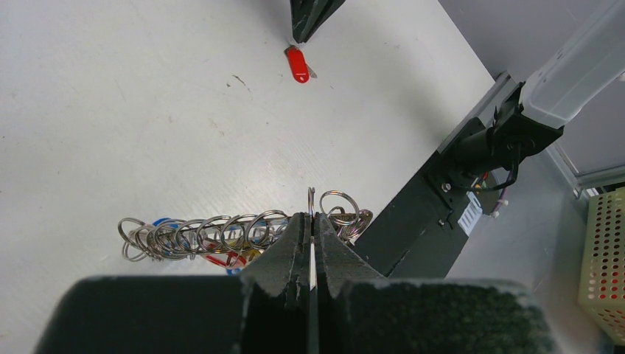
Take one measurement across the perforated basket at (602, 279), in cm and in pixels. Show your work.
Real size: about 27.3 cm
Edge pixels: (601, 195), (601, 327)
Size in the image = 327 - 195 = 132 px
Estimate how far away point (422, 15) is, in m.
0.608
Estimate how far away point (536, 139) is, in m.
0.399
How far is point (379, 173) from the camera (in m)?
0.437
